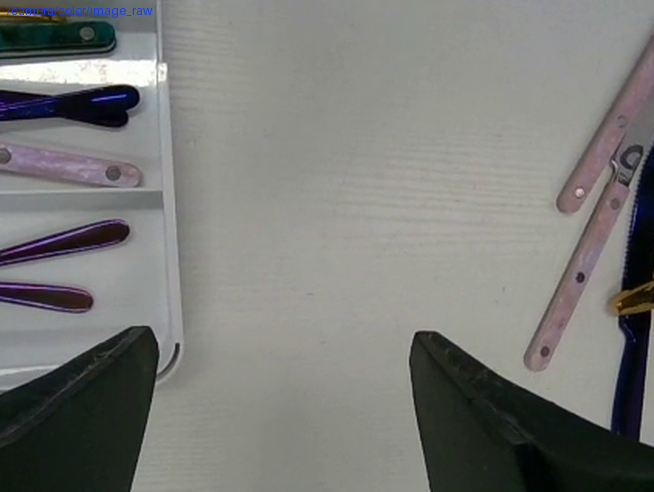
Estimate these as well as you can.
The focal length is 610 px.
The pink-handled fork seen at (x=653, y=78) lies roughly 11.7 in from the fingertips.
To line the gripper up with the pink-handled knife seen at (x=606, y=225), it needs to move 6.8 in right.
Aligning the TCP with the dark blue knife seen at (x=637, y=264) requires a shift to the right.
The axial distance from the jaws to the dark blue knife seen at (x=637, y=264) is 5.7 in.
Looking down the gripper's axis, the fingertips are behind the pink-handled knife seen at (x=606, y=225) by 6.1 in.
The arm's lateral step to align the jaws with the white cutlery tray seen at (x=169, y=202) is 2.3 in left.
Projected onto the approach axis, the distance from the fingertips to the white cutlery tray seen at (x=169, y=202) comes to 4.7 in.
